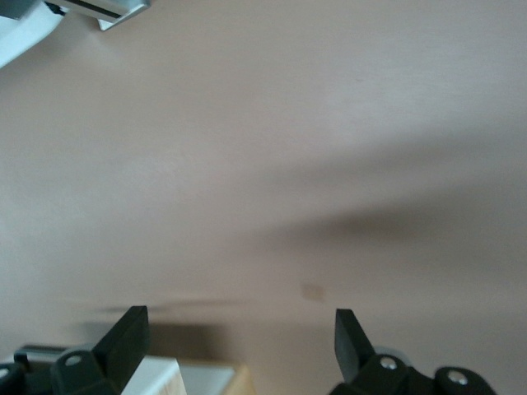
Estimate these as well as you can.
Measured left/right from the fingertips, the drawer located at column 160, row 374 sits 0.108 metres left.
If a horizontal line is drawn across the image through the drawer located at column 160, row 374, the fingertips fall above it.
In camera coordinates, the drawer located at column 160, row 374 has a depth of 0.364 metres.
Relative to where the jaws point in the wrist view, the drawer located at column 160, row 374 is 0.166 metres down.
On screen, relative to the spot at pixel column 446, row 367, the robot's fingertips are higher.
